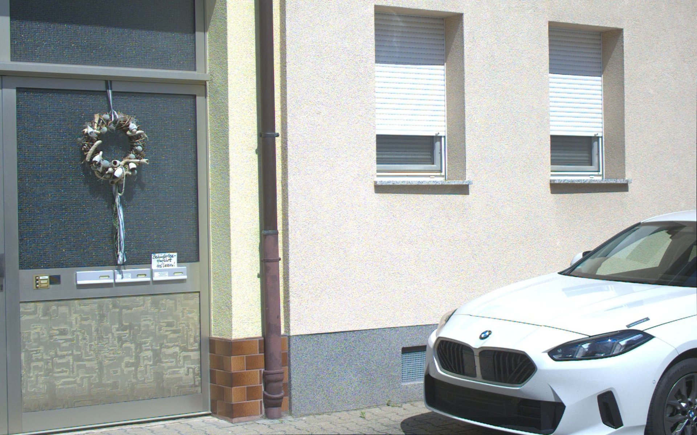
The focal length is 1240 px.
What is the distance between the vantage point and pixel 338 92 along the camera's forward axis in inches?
344

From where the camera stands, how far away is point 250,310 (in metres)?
8.46

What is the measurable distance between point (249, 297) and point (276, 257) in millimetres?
328

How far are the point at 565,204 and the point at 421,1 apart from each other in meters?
2.07

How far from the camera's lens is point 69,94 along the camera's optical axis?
8069mm

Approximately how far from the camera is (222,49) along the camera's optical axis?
8564mm

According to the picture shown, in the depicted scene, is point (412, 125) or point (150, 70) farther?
point (412, 125)

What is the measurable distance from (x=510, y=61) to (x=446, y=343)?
283cm

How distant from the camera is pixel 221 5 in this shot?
8569 millimetres

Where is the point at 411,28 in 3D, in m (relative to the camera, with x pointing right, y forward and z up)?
(0.49, 9.46, 1.40)

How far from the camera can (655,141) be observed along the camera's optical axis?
34.5 ft

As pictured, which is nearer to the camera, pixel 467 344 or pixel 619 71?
pixel 467 344

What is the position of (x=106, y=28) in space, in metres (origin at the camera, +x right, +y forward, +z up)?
(-1.57, 8.18, 1.21)

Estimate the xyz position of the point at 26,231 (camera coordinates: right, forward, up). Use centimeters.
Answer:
(-203, 788, -11)

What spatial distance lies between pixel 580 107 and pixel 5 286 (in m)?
5.01

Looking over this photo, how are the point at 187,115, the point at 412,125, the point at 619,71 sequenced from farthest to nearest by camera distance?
1. the point at 619,71
2. the point at 412,125
3. the point at 187,115

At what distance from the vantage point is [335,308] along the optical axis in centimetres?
874

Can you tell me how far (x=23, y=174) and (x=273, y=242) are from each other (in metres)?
1.70

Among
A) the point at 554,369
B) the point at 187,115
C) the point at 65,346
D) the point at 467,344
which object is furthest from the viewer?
the point at 187,115

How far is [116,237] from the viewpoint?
8.19 m

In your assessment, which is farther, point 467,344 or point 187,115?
point 187,115

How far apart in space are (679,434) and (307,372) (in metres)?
2.68

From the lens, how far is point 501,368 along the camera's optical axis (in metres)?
7.18
